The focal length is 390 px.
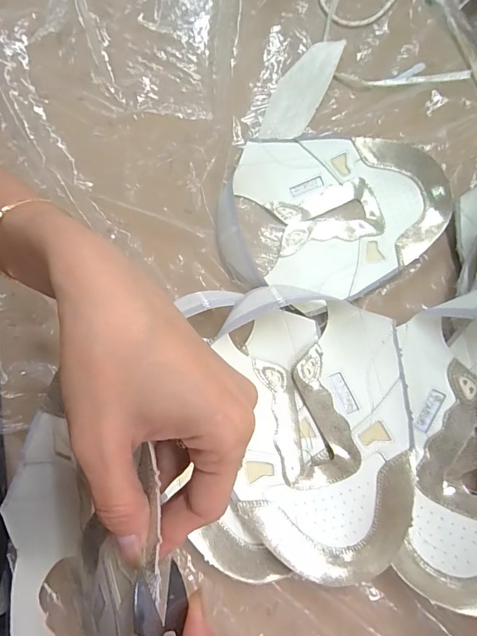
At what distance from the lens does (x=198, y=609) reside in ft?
0.538

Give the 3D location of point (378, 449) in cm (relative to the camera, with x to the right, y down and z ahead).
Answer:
(11.0, 10.3, 30.6)

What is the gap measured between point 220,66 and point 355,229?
0.747 ft

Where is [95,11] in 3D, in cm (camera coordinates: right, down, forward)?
(-16.1, -34.5, 44.0)

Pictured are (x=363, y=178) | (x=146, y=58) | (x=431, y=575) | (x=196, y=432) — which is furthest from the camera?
(x=146, y=58)

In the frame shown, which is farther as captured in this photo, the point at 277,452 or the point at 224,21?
the point at 224,21

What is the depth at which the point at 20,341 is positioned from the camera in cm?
34.4

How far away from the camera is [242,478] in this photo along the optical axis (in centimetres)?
30.2

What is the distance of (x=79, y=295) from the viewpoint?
0.154 m

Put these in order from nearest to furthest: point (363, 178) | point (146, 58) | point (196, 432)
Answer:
point (196, 432), point (363, 178), point (146, 58)

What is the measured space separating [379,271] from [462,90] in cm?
22.1

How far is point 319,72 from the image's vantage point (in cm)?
41.8

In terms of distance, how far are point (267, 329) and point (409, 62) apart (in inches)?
13.38

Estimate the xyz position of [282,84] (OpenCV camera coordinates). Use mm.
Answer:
(47, -248, 416)

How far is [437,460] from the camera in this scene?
1.002 ft

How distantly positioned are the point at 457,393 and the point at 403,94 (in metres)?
0.310

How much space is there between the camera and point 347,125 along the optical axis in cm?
40.5

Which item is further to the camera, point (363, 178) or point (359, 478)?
point (363, 178)

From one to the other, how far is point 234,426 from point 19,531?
0.768 ft

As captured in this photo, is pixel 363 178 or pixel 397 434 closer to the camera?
pixel 397 434

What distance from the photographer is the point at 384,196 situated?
0.385 m

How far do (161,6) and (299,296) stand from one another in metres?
0.384

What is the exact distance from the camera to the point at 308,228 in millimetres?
377
